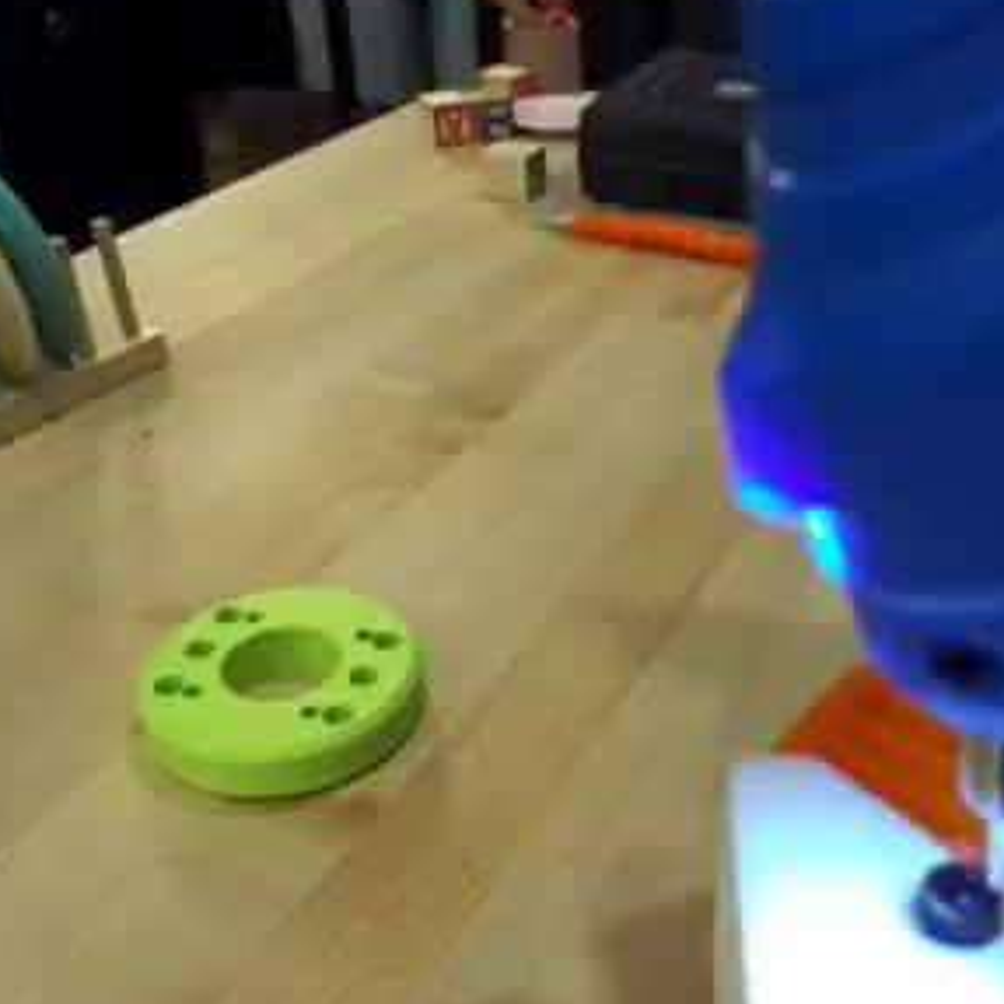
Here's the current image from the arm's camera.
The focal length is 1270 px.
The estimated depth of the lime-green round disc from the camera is 43.3 centimeters.
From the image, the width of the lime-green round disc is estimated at 8.7 centimeters.
